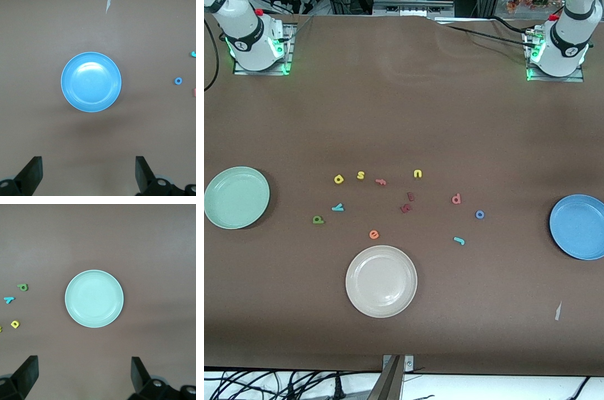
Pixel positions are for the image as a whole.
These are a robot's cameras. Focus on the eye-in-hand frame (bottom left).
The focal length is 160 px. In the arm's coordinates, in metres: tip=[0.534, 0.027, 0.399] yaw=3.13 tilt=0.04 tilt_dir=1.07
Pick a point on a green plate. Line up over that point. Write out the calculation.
Green plate: at (93, 299)
Spot straight below the gripper: (94, 302)
Gap right in the picture ≈ -0.002 m
Gap up in the picture ≈ 0.011 m
Picture right, in the arm's axes = (cos(yaw), sin(yaw)) = (cos(3.13), sin(3.13)) = (-1.000, 0.012)
Picture up, in the arm's axes = (-sin(yaw), cos(yaw)) = (-0.012, -1.000)
Move = gap right × picture right + gap up × picture up = -0.002 × (-1.000, 0.012) + 0.011 × (-0.012, -1.000) = (0.002, -0.011) m
New position = tip + move = (0.534, 0.027) + (0.002, -0.011) = (0.536, 0.016) m
Length of the move = √(0.002² + (-0.011)²) = 0.011 m
Lined up already (within 0.02 m)? 0.011 < 0.02, so yes
